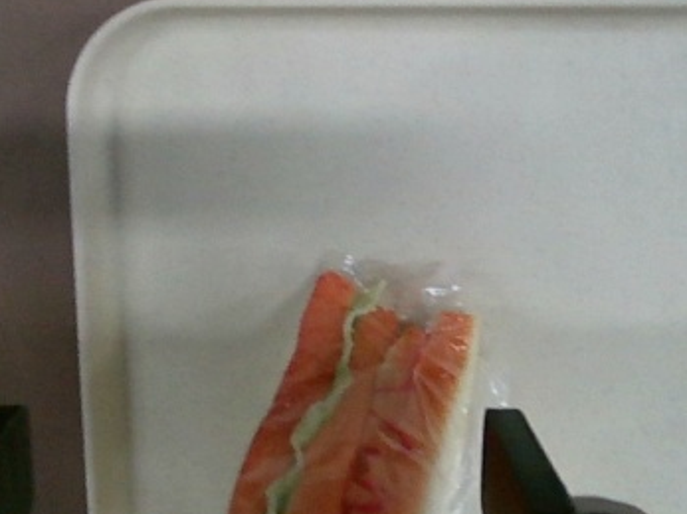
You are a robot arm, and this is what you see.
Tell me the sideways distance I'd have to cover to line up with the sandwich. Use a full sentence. The lateral shift required before the jaws line up with the sandwich is 21 millimeters right.
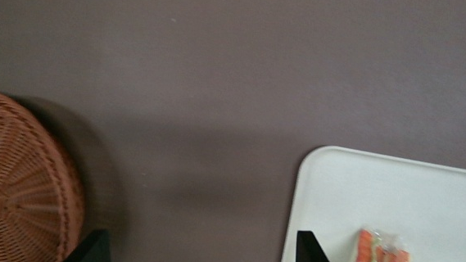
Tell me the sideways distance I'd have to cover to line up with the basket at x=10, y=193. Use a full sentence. The lateral shift required before the jaws line up with the basket at x=10, y=193 is 260 millimeters left.
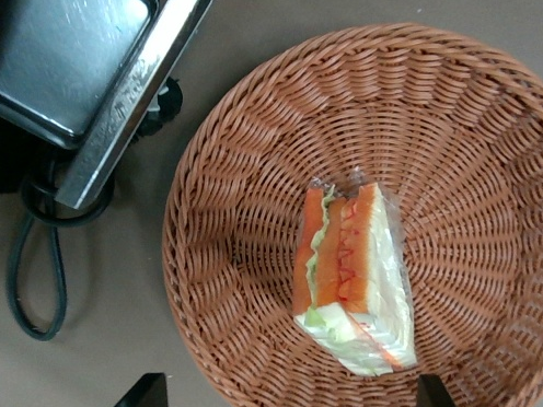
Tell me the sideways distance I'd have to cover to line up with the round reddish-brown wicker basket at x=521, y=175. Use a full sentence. The lateral shift required before the jaws line up with the round reddish-brown wicker basket is 151 millimeters right.
